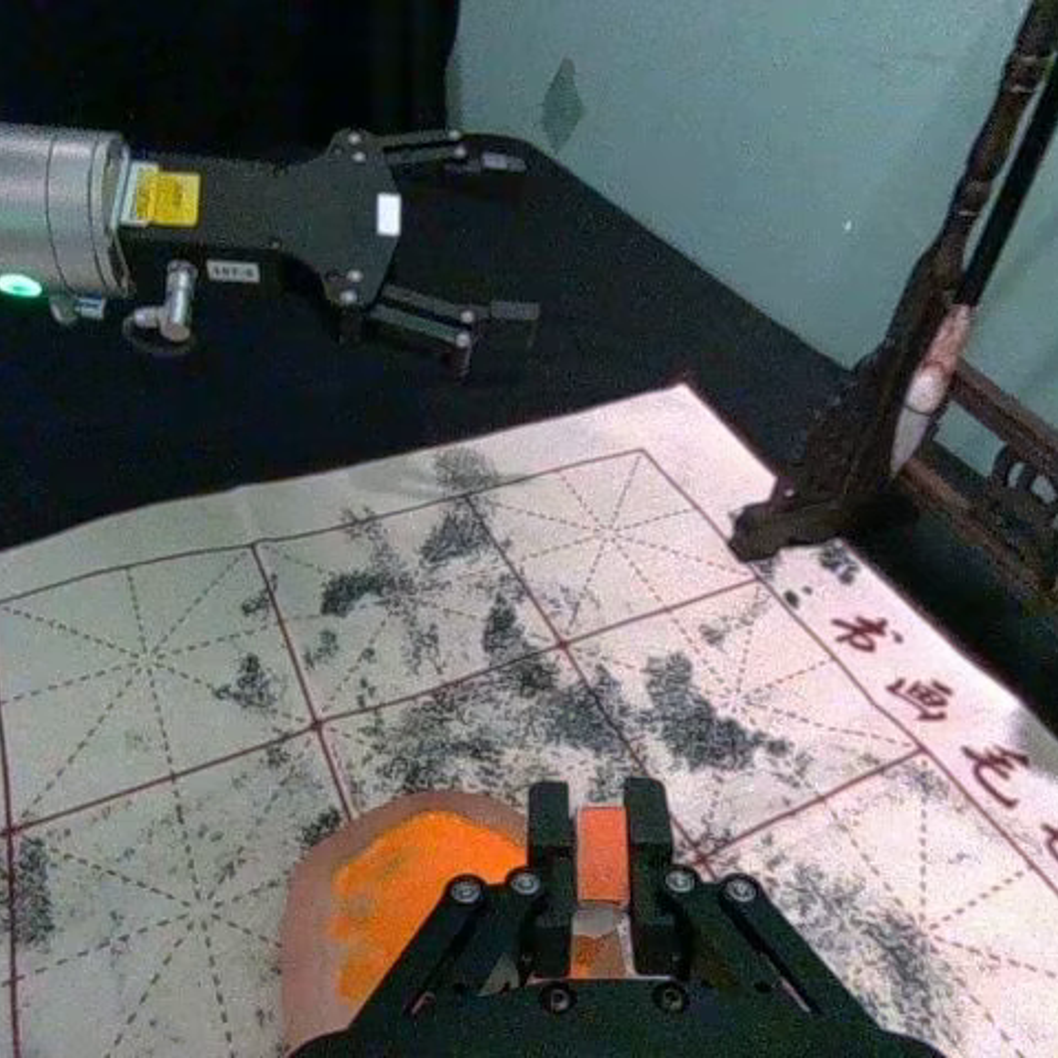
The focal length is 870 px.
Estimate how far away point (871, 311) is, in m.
0.494
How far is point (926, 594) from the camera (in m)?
0.380
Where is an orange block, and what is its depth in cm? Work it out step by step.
Pixel: (600, 827)
Endpoints: (603, 807), (603, 902)
Size in the image = 902 − 807 = 95 px
Actual size ≈ 1.6 cm
Depth = focal length × actual size / size in the image = 870 × 1.6 / 95 = 14.7 cm
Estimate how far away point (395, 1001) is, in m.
0.119
